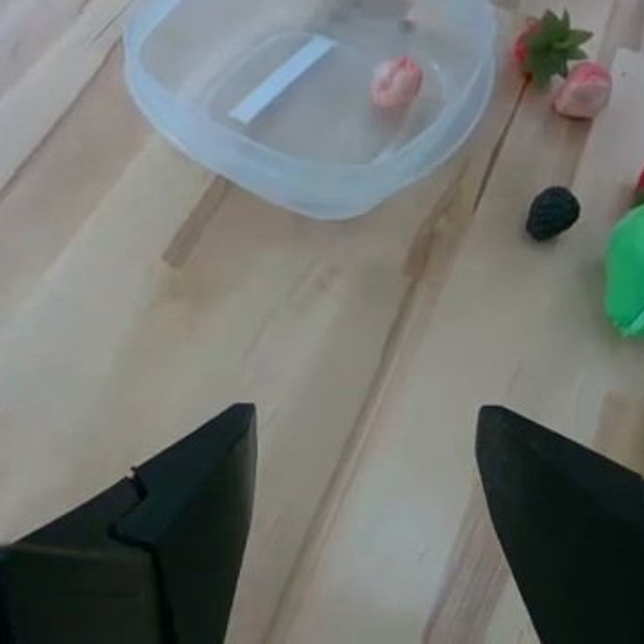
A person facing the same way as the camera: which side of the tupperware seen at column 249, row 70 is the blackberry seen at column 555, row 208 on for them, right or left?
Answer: Right.
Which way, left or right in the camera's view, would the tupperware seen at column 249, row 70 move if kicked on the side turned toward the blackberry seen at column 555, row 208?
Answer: Left.
